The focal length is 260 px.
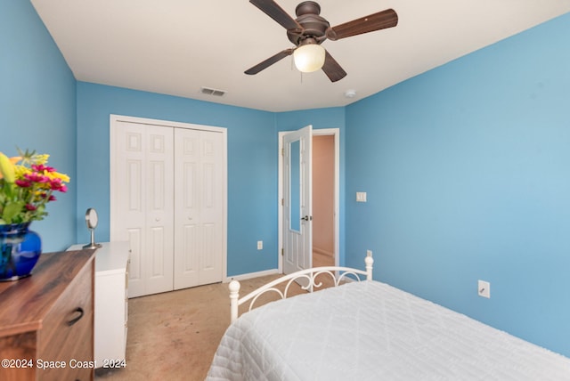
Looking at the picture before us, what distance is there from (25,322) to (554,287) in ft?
8.51

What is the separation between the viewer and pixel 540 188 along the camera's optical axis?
5.71 ft

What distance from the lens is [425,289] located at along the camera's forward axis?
8.04 ft

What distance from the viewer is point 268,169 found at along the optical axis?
373 centimetres

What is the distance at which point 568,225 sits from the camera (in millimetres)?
1615

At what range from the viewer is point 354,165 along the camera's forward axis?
10.9ft

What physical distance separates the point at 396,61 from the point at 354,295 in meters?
1.99

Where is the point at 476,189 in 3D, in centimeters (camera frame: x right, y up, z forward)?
(156, 1, 207)

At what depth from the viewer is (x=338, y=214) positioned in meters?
3.48

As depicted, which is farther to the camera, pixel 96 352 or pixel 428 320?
pixel 96 352

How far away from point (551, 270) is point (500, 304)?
435 mm

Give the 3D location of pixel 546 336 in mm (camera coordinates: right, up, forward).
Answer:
(1733, -965, 1693)

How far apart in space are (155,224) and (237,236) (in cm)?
104

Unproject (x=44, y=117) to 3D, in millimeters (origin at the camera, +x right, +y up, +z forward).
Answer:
(-1635, 500, 1740)

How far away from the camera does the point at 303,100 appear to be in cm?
323

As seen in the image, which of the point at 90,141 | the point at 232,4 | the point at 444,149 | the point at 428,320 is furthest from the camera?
the point at 90,141

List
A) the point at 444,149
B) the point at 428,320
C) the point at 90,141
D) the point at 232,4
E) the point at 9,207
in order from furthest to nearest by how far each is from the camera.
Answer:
the point at 90,141, the point at 444,149, the point at 232,4, the point at 428,320, the point at 9,207

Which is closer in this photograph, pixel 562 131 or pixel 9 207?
pixel 9 207

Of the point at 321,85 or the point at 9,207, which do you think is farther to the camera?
the point at 321,85

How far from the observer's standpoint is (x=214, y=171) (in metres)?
3.38

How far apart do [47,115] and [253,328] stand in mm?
2002

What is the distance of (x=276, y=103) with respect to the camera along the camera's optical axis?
133 inches

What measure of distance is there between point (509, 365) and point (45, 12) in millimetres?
3062
